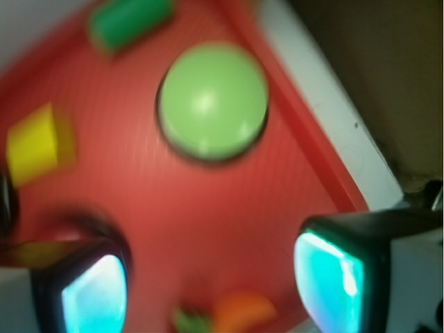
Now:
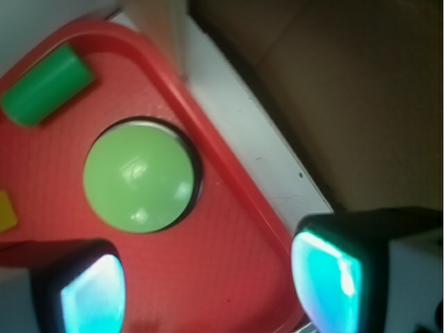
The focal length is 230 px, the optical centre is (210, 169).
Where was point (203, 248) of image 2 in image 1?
[261, 189]
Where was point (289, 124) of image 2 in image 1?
[345, 76]
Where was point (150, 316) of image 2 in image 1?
[202, 261]
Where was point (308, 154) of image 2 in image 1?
[363, 105]
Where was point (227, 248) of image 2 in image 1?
[286, 191]
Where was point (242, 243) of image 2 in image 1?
[300, 188]
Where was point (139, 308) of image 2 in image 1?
[190, 250]
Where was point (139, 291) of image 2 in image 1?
[193, 230]
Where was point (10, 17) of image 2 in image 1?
out of view
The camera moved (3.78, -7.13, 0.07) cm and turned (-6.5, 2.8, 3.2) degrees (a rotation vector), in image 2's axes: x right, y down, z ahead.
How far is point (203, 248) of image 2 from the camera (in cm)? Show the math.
In image 1: (261, 189)
Lens distortion: small
Without the rotation = (261, 189) rotated by (6.5, -2.8, -3.2) degrees = (249, 160)
Parallax in y = 160 − 248 = -88 px
Pixels from centre = 160 − 169 = -9 px
Depth = (focal length × move down − pixels from centre × move ahead) / parallax = (230 × (-7.13) − (-9) × 0.07) / (-88) = (-1639.9 − (-0.63)) / (-88) = -1639.27 / (-88) = 18.6 cm
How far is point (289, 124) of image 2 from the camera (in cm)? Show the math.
In image 1: (345, 76)
Lens distortion: too large to triangulate
Depth by eye ≈ 18.3 cm
